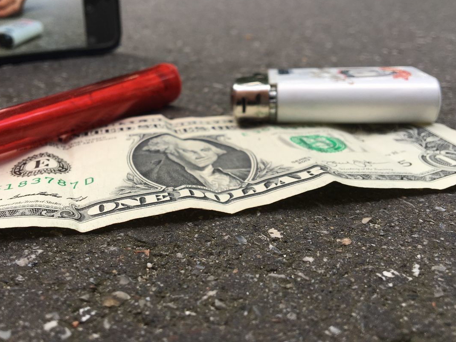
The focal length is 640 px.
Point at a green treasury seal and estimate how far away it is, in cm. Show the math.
Position in the image: (320, 143)
Opposite edges: (291, 139), (346, 146)
Span in the image = sqrt((346 - 291)**2 + (146 - 139)**2) = 55 px
True span ~ 1.7 cm
Depth = focal length * true span / span in the image = 640 * 1.7 / 55 = 19.8 cm
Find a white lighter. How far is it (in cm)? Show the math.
Position in the image: (338, 96)
Opposite edges: (232, 96), (440, 94)
Span in the image = sqrt((440 - 232)**2 + (96 - 94)**2) = 208 px
True span ~ 6.6 cm
Depth = focal length * true span / span in the image = 640 * 6.6 / 208 = 20.3 cm
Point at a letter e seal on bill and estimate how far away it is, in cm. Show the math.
Position in the image: (40, 166)
Opposite edges: (12, 169), (68, 163)
Span in the image = sqrt((68 - 12)**2 + (169 - 163)**2) = 56 px
True span ~ 1.6 cm
Depth = focal length * true span / span in the image = 640 * 1.6 / 56 = 18.3 cm
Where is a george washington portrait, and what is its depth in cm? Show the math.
Position in the image: (191, 163)
Opposite edges: (131, 155), (250, 170)
Span in the image = sqrt((250 - 131)**2 + (170 - 155)**2) = 120 px
True span ~ 3.5 cm
Depth = focal length * true span / span in the image = 640 * 3.5 / 120 = 18.7 cm
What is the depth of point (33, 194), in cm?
17.0
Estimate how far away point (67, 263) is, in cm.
15.1
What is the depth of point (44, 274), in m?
0.148
